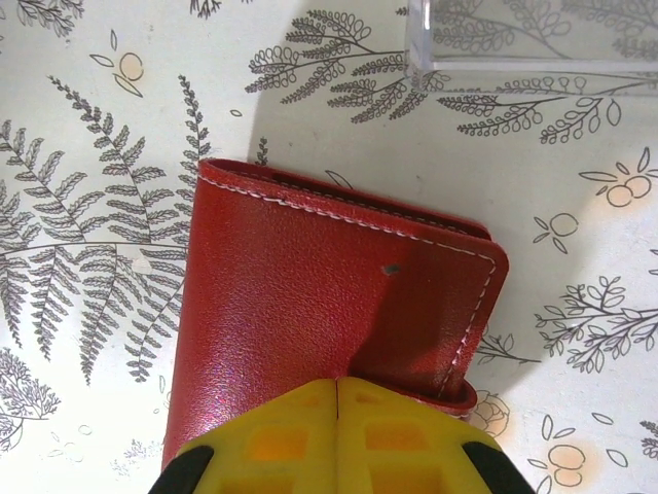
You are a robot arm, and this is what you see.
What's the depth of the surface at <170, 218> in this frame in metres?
0.119
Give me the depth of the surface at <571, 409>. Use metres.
0.104
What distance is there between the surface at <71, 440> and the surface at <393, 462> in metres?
0.152
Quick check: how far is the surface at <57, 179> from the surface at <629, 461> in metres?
0.183
